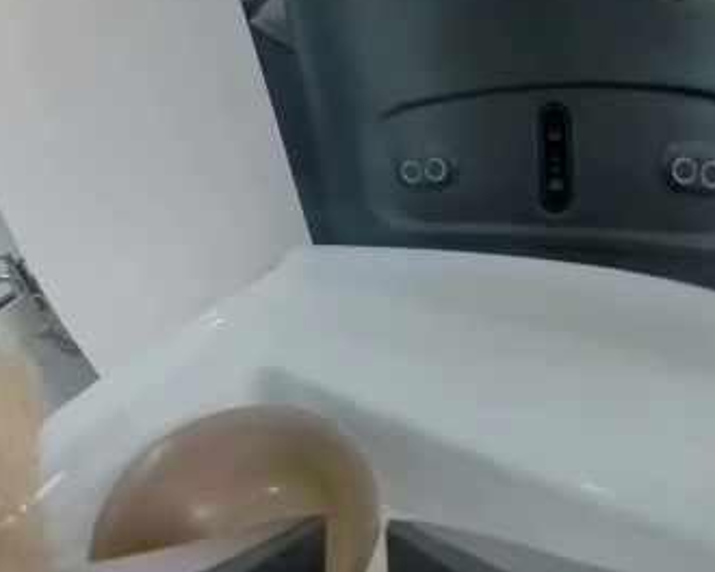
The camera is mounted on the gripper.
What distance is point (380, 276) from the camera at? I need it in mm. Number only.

219

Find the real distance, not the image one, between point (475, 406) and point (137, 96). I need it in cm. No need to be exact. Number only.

30

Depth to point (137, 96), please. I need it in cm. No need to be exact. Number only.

21

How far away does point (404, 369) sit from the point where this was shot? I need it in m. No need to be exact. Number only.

0.15

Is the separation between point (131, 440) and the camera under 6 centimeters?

No

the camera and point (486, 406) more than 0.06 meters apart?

Yes

